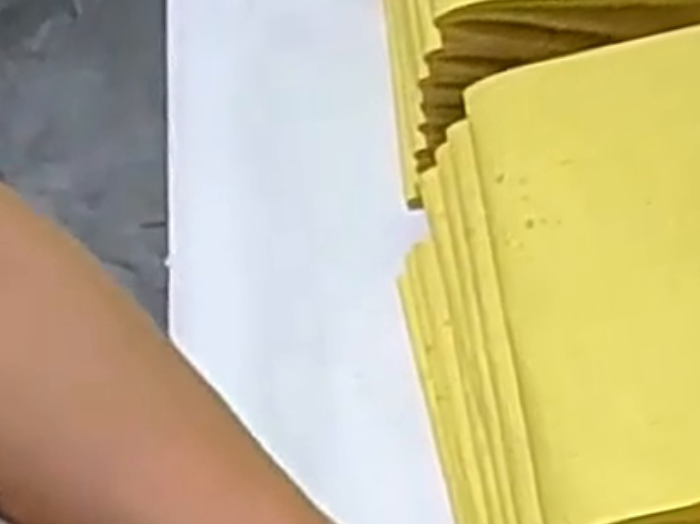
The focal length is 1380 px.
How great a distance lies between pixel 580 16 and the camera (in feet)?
1.466

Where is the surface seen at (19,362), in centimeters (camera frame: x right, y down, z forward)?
(-7.8, 2.4, 32.4)

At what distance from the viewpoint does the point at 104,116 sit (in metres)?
1.791

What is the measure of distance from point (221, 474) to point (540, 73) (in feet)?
0.605

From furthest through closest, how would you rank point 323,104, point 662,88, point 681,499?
point 323,104 > point 662,88 > point 681,499

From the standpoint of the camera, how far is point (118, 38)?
5.824 feet

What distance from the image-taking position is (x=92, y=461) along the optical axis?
1.042 feet

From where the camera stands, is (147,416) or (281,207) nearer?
(147,416)

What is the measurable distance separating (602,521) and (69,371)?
142 mm

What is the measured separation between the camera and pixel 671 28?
44.5 cm

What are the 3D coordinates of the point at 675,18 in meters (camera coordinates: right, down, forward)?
(0.104, -0.078, 0.444)

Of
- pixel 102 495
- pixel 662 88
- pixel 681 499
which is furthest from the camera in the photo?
pixel 662 88

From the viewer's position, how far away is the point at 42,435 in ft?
1.041

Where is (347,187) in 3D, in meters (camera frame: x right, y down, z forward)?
(-0.001, -0.039, 0.710)

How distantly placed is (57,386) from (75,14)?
154.8 centimetres

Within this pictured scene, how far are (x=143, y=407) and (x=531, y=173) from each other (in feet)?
0.512

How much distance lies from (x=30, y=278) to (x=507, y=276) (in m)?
0.149

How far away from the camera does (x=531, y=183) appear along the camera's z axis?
1.390ft

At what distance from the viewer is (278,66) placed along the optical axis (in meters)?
0.665

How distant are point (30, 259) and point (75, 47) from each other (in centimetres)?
150.8

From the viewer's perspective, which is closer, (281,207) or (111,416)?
(111,416)

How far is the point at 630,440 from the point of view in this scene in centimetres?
36.9
